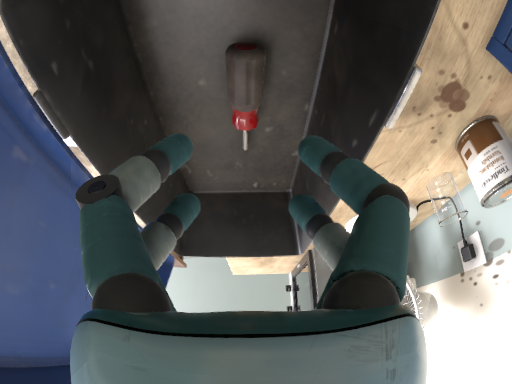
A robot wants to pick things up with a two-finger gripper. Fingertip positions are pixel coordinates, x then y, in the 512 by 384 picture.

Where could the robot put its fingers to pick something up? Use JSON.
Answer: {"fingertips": [[217, 83], [272, 82]]}

